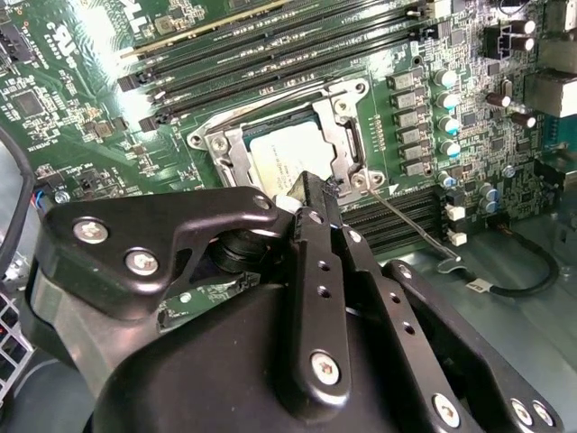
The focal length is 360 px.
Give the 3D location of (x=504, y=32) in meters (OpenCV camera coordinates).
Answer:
(0.108, -0.090, 0.175)

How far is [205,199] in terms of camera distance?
0.100 meters

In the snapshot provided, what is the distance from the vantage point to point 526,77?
0.634ft

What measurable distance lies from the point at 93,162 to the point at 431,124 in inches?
7.63

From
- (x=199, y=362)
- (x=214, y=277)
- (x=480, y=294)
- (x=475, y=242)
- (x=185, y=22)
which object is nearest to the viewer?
(x=199, y=362)

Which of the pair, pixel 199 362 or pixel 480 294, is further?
pixel 480 294

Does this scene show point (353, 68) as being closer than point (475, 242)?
Yes

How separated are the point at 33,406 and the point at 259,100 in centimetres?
24.3

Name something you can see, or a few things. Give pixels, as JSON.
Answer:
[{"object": "thin wire lever", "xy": [422, 233]}]

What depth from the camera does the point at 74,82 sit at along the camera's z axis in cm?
18.0

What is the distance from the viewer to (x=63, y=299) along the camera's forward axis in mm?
70

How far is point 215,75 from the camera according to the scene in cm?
18.0

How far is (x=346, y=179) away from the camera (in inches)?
8.20

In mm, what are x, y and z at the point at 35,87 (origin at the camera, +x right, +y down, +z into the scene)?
(-128, -65, 179)

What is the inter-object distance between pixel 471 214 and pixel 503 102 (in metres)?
0.076

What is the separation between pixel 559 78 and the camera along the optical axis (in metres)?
0.174

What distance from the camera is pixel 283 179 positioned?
0.205 metres

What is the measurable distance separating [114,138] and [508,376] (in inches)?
7.94
